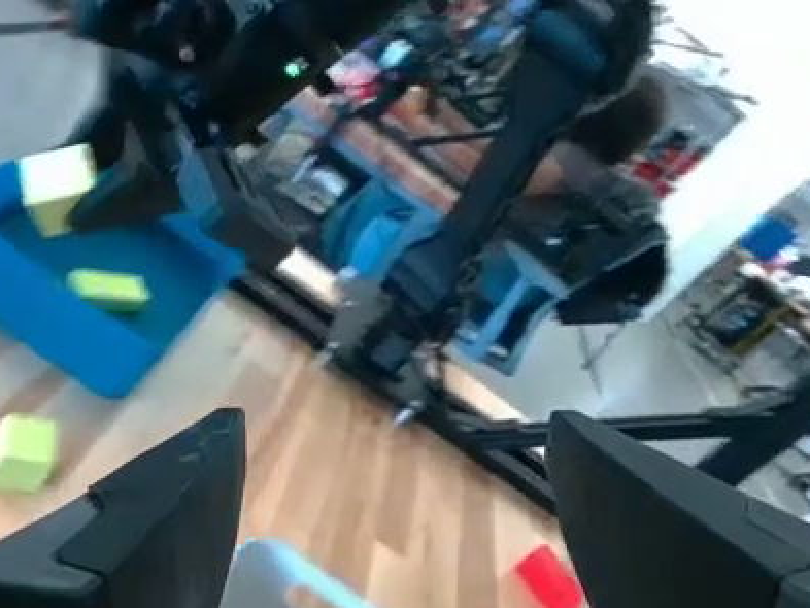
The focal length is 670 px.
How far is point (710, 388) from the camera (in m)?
4.584
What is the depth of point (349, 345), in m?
0.726
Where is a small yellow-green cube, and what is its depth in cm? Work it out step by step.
Position in the image: (21, 446)
Edge pixels: (19, 415), (19, 491)
Apparent span = 491 - 415 = 76 px
Real span ≈ 4.5 cm
Depth = focal length * real span / apparent span = 670 * 4.5 / 76 = 39.7 cm
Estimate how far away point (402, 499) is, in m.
0.614
